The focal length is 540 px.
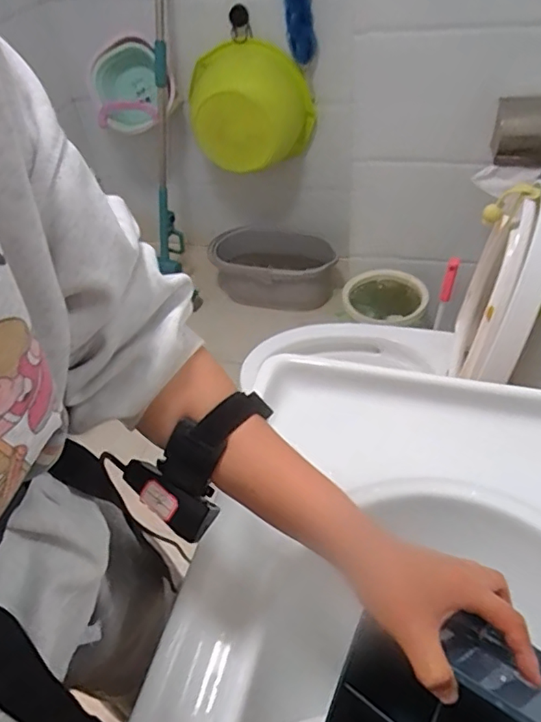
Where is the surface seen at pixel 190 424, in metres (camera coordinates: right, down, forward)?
(-0.054, 0.042, 0.358)

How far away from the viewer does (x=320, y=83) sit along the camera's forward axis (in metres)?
1.55

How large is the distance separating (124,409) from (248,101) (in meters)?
1.49

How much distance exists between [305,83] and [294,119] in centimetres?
12.0

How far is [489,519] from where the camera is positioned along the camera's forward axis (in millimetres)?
505

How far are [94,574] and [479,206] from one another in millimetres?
1216

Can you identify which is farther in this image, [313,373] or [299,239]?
[299,239]

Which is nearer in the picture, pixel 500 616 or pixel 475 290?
pixel 500 616

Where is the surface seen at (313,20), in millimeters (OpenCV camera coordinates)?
(118, -923, 1462)

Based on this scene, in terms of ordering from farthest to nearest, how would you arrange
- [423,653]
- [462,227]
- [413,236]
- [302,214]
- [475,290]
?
1. [302,214]
2. [413,236]
3. [462,227]
4. [475,290]
5. [423,653]

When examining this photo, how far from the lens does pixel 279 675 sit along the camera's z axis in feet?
1.47

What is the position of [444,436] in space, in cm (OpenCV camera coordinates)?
(17.7, 7.7, 55.0)

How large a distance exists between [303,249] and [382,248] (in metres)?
0.34

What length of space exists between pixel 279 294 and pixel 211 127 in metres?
0.58

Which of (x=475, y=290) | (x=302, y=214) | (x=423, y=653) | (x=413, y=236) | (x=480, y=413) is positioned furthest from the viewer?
(x=302, y=214)

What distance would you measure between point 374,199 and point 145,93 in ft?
2.60

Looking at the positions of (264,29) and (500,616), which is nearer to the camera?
(500,616)

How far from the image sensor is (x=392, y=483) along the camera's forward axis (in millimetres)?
535

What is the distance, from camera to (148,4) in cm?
151.3

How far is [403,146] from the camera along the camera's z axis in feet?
4.69

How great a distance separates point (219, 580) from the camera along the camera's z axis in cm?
46.7

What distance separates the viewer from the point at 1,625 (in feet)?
1.01

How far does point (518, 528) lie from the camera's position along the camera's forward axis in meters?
0.49
